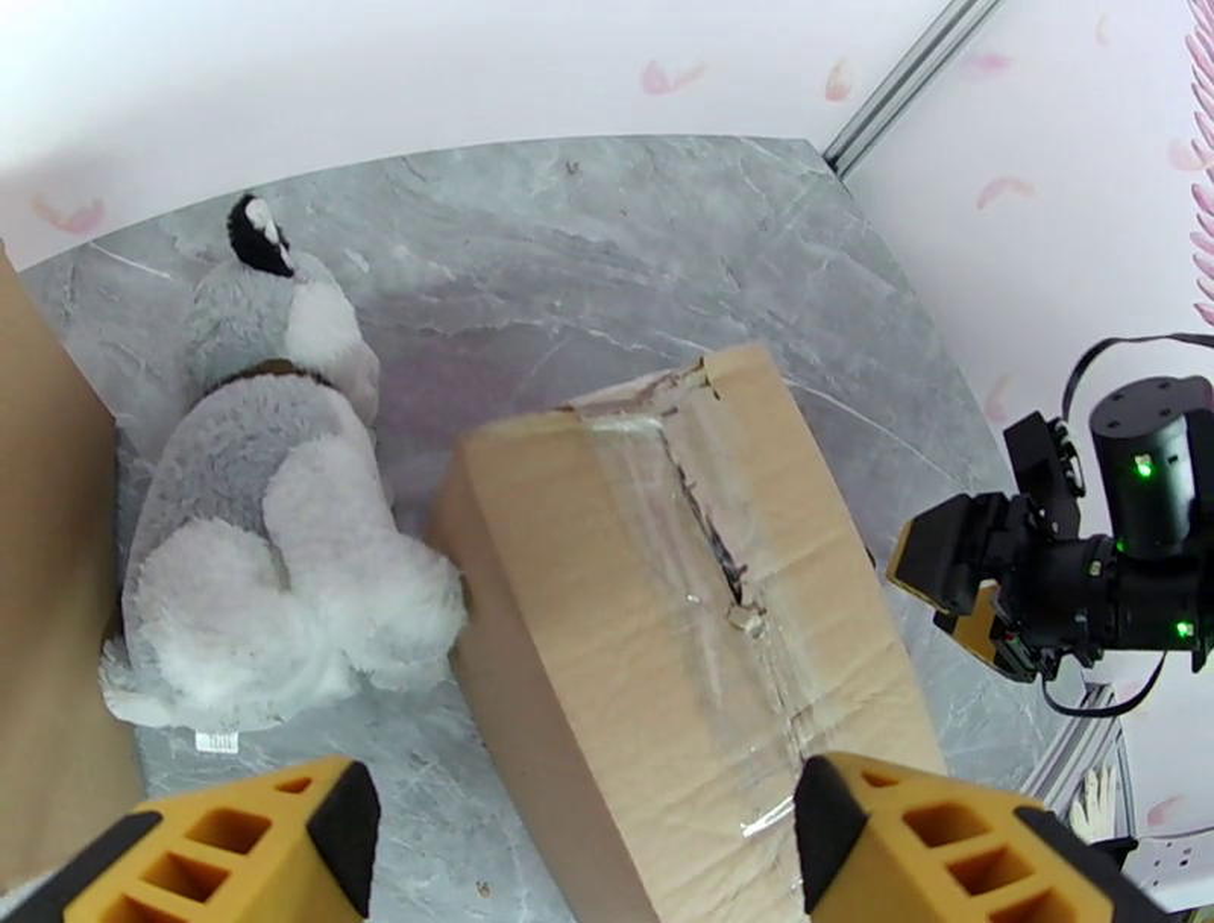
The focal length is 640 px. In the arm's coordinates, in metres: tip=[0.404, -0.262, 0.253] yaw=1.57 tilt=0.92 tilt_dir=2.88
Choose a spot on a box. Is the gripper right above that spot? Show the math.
Box: at (680, 632)
Going straight down, the gripper lands at: (438, 744)
Gap right in the picture ≈ 0.054 m
Gap up in the picture ≈ 0.040 m
Picture right, in the arm's axes = (cos(yaw), sin(yaw)) = (cos(1.57), sin(1.57)) = (0.001, 1.000)
Picture up, in the arm's axes = (-sin(yaw), cos(yaw)) = (-1.000, 0.001)
Move = gap right * picture right + gap up * picture up = 0.054 * (0.001, 1.000) + 0.040 * (-1.000, 0.001) = (-0.040, 0.054) m
Target = tip + move = (0.404, -0.262) + (-0.040, 0.054) = (0.364, -0.208) m
Length of the move = sqrt((-0.040)^2 + 0.054^2) = 0.067 m
Lined up (within 0.02 m)? 0.067 >= 0.02, so no
